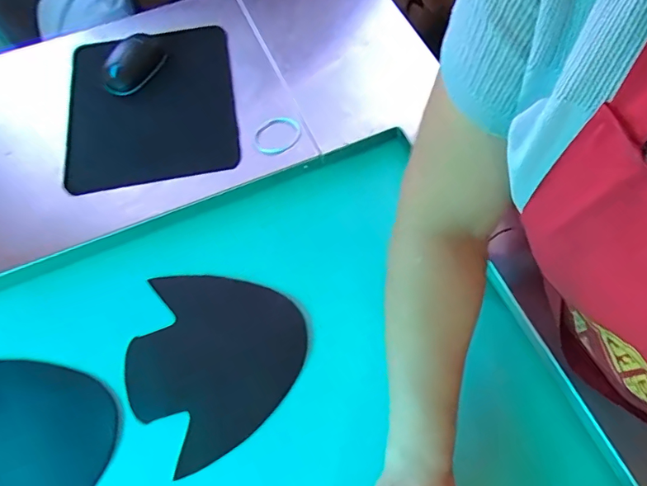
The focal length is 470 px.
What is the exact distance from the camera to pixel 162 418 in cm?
46.1

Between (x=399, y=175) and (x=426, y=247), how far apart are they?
0.816ft

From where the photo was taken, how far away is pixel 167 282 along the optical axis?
524mm

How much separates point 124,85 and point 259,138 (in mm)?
191

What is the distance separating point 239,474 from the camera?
43.8 centimetres

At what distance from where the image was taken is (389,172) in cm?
57.2

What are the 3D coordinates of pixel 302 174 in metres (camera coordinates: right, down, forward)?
(-0.025, -0.083, 0.570)

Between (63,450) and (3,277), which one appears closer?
(63,450)

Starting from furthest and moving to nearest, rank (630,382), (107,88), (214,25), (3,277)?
(214,25) > (107,88) > (3,277) > (630,382)

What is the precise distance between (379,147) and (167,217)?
10.57 inches

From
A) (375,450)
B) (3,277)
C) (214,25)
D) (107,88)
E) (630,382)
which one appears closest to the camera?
(630,382)

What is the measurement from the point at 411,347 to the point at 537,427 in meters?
0.191

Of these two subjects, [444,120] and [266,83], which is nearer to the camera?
[444,120]

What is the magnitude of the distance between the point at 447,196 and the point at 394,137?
0.278 metres

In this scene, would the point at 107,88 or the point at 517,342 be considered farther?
the point at 107,88

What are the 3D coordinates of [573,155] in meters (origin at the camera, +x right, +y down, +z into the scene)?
(0.116, -0.041, 0.214)

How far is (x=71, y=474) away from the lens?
1.459 ft

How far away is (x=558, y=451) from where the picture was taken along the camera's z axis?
16.91 inches

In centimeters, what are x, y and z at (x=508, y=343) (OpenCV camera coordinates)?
(18.6, 10.1, 46.3)

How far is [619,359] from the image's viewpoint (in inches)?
11.74

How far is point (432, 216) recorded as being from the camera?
13.05 inches

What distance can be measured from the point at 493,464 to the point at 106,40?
0.713 meters

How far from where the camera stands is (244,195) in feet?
1.841
